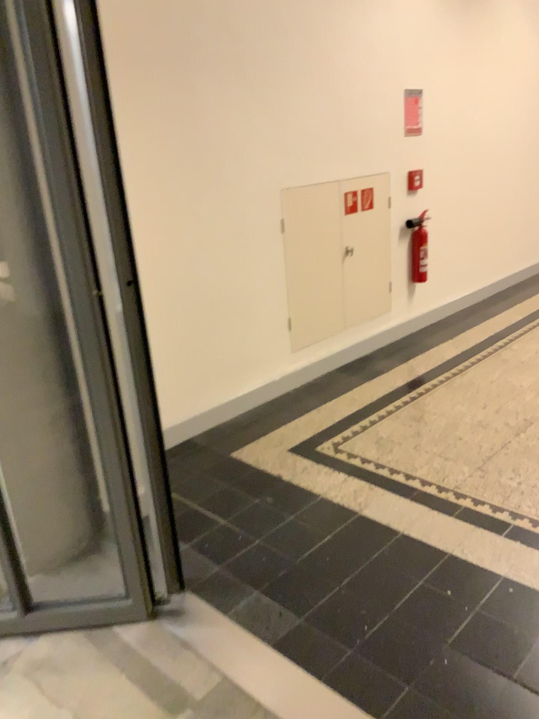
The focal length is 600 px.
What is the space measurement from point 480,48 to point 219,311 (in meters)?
3.20

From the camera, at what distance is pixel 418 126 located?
171 inches

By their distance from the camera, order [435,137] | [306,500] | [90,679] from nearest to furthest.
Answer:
[90,679]
[306,500]
[435,137]

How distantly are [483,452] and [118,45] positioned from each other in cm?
245

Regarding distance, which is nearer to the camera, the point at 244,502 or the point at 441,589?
the point at 441,589

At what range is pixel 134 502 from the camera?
6.37ft

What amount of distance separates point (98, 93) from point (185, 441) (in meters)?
1.76

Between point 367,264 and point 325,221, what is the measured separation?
58 centimetres

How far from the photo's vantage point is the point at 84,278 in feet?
5.43

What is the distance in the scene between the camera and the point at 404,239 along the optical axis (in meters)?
4.53

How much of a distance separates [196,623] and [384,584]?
645 millimetres

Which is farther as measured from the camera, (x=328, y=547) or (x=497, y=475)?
(x=497, y=475)

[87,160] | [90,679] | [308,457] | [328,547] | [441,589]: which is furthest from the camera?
[308,457]

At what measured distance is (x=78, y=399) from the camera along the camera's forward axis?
1773mm

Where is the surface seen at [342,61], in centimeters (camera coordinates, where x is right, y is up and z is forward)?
(45, 176, 367)

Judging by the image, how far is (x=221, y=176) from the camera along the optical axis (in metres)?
3.17

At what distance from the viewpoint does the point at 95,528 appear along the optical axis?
218cm

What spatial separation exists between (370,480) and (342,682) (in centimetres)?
110

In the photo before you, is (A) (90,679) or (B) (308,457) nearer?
(A) (90,679)

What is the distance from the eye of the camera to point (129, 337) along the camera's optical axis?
1.81m

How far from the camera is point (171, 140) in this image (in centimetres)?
290

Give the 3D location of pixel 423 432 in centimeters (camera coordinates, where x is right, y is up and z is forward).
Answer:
(80, -42, 311)

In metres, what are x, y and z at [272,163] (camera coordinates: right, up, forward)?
(0.02, 1.07, 3.42)
